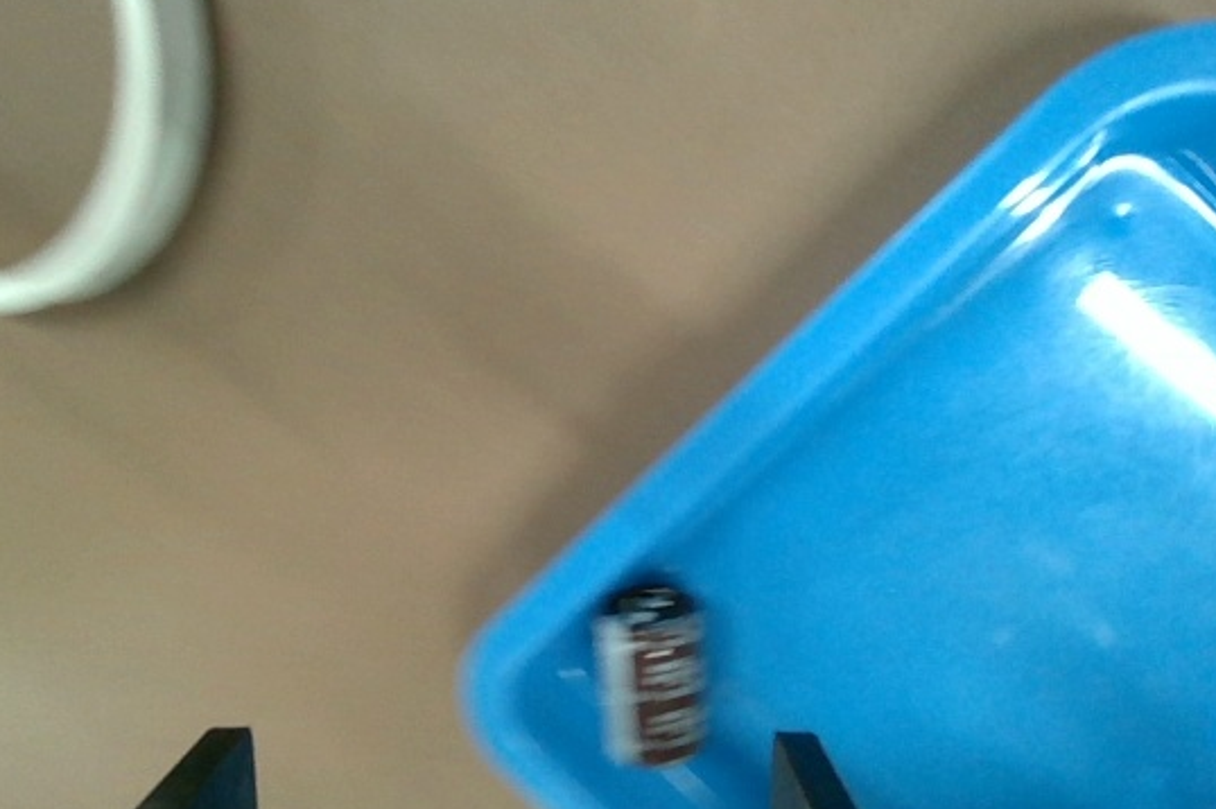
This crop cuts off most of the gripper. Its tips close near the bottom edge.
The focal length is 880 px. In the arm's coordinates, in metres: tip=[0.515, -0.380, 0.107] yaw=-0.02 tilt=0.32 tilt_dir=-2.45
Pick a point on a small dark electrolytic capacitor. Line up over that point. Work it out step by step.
Small dark electrolytic capacitor: pixel (658, 674)
Where the gripper would land: (606, 581)
Error right in the picture: about 0.015 m
Error up in the picture: about -0.030 m
Picture right, in the arm's axes = (cos(yaw), sin(yaw)) = (cos(-0.02), sin(-0.02)) = (1.000, -0.020)
Picture up, in the arm's axes = (-sin(yaw), cos(yaw)) = (0.020, 1.000)
Move = error right * picture right + error up * picture up = 0.015 * (1.000, -0.020) + (-0.030) * (0.020, 1.000) = (0.014, -0.030) m
New position = tip + move = (0.515, -0.380) + (0.014, -0.030) = (0.529, -0.410) m
Distance to move = sqrt(0.014^2 + (-0.030)^2) = 0.033 m
Lined up already (within 0.02 m)? 0.033 >= 0.02, so no
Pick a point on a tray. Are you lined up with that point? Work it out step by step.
Tray: pixel (1013, 575)
Where the gripper would land: (606, 581)
Error right in the picture: about 0.109 m
Error up in the picture: about 0.002 m
Picture right, in the arm's axes = (cos(yaw), sin(yaw)) = (cos(-0.02), sin(-0.02)) = (1.000, -0.020)
Picture up, in the arm's axes = (-sin(yaw), cos(yaw)) = (0.020, 1.000)
Move = error right * picture right + error up * picture up = 0.109 * (1.000, -0.020) + 0.002 * (0.020, 1.000) = (0.109, 0.000) m
New position = tip + move = (0.515, -0.380) + (0.109, 0.000) = (0.624, -0.380) m
Distance to move = sqrt(0.109^2 + 0.000^2) = 0.109 m
Lined up (within 0.02 m)? 0.109 >= 0.02, so no
